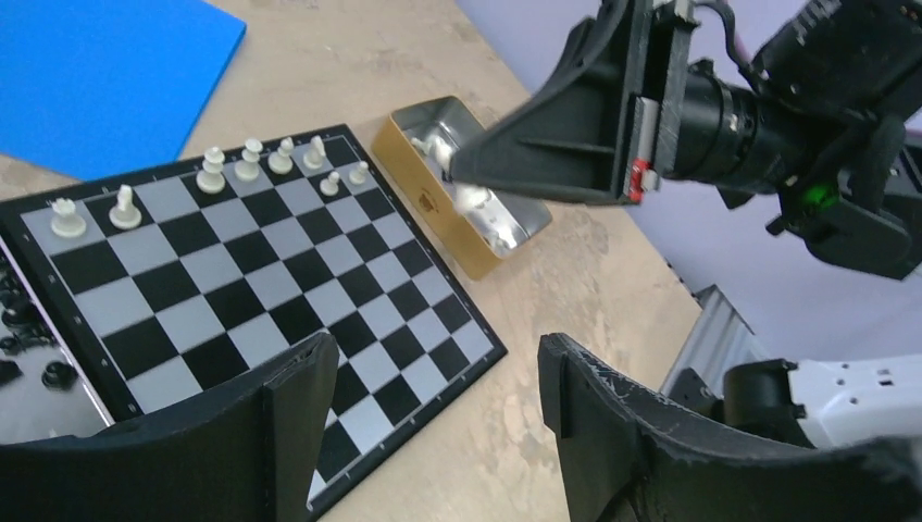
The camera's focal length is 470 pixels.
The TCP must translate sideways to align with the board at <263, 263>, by 15.2 cm left.
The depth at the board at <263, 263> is 36.4 cm.
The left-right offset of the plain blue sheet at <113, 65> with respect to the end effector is 28.5 cm left.
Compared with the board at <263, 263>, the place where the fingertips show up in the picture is lower.
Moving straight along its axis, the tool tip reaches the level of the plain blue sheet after 29.8 cm.
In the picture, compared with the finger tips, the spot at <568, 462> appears lower.
